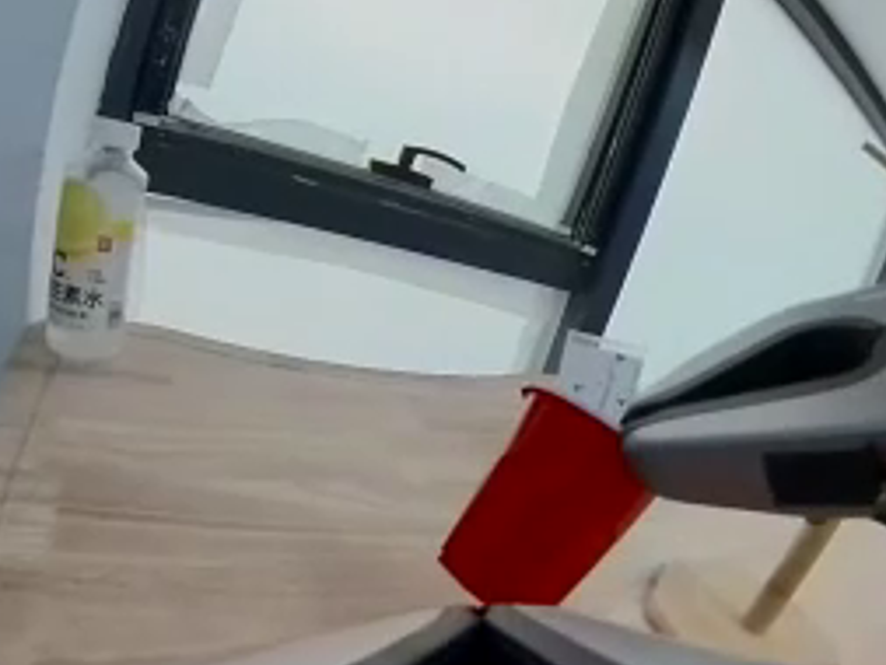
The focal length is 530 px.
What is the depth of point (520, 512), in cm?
18.3
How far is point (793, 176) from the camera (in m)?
1.364
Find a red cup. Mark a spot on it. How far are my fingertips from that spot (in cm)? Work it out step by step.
Where the fingertips would meet: pixel (497, 580), depth ~ 11.0 cm
Red cup: pixel (548, 498), depth ~ 18.0 cm
Ahead = object depth - fingertip depth = 18.0 - 11.0 = 7.0 cm
Right of the fingertips ~ 2.3 cm
Down from the fingertips ~ 0.3 cm
Total distance = sqrt(ahead**2 + right**2 + down**2) = sqrt(7.0**2 + 2.3**2 + 0.3**2) = 7.4 cm
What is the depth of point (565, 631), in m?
0.096
